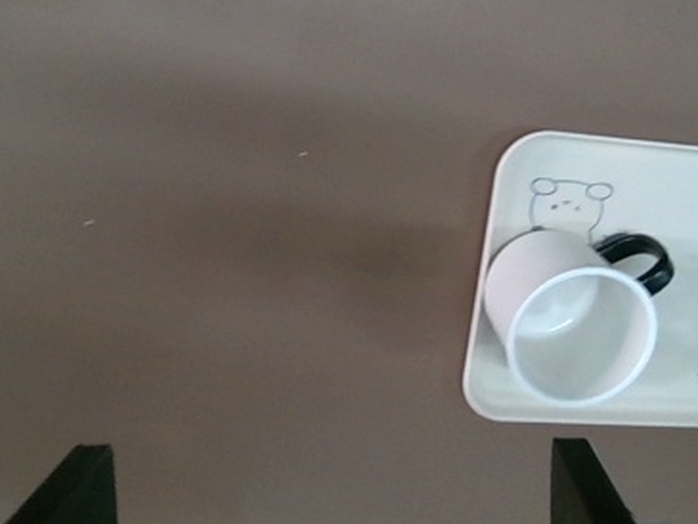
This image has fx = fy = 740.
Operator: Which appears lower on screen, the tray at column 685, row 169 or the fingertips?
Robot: the fingertips
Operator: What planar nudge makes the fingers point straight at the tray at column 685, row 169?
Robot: right 223 millimeters; up 37 millimeters
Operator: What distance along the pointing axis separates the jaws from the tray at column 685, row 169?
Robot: 365 millimeters
